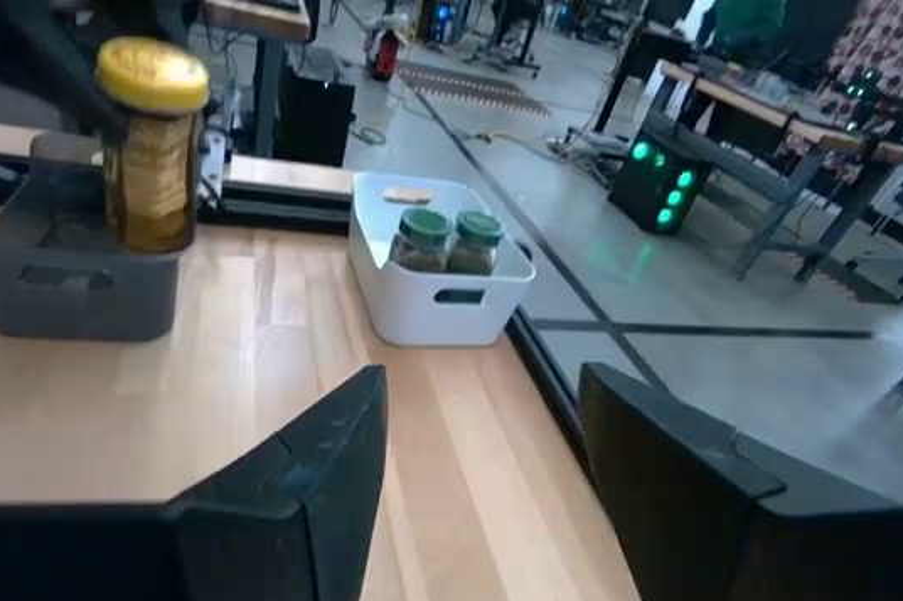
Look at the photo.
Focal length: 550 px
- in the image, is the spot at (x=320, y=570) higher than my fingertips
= no
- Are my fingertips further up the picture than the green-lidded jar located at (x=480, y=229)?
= no
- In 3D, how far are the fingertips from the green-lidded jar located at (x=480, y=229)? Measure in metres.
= 0.372
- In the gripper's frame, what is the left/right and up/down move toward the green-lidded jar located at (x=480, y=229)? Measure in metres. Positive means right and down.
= (0.036, 0.048)
